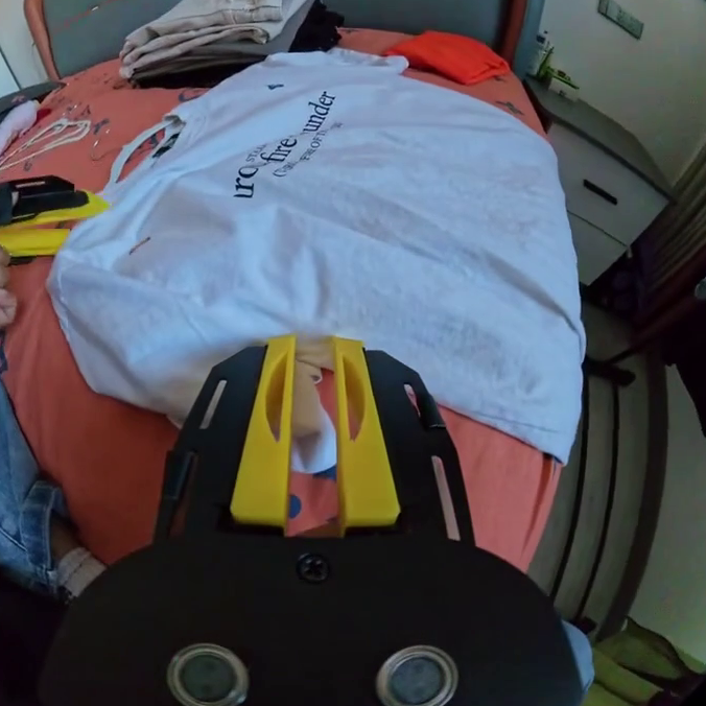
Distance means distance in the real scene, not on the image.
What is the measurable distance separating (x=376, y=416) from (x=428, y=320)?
0.341 feet

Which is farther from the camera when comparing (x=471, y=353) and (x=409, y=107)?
(x=409, y=107)

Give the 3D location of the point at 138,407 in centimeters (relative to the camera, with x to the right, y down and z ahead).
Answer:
(-13.8, 3.8, 15.7)

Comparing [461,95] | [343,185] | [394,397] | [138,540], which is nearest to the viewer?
[394,397]

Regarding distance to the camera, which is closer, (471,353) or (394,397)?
(394,397)

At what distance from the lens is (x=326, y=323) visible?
0.171 metres

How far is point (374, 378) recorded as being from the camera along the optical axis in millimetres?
98

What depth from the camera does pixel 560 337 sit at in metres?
0.186

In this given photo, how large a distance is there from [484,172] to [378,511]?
0.988 ft

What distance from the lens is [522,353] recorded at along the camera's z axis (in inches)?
6.86

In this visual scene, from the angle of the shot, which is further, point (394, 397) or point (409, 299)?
point (409, 299)

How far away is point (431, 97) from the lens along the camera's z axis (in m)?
0.283

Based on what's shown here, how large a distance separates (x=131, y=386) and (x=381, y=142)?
29.5 centimetres

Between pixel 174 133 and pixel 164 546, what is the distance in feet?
1.294

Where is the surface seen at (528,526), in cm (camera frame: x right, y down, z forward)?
(11.9, 11.3, 15.9)

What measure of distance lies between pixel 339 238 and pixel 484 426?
0.485ft

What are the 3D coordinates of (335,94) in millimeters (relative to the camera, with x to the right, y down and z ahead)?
(-8, -304, 268)

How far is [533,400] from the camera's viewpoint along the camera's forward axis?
172 millimetres

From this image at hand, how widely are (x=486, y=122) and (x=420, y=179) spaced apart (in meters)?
0.179

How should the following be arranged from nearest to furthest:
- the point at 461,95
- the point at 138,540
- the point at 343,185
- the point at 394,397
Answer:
the point at 394,397
the point at 138,540
the point at 343,185
the point at 461,95

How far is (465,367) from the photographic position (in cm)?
17.3

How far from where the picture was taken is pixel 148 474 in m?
0.147

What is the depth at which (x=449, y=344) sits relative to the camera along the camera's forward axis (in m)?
0.174
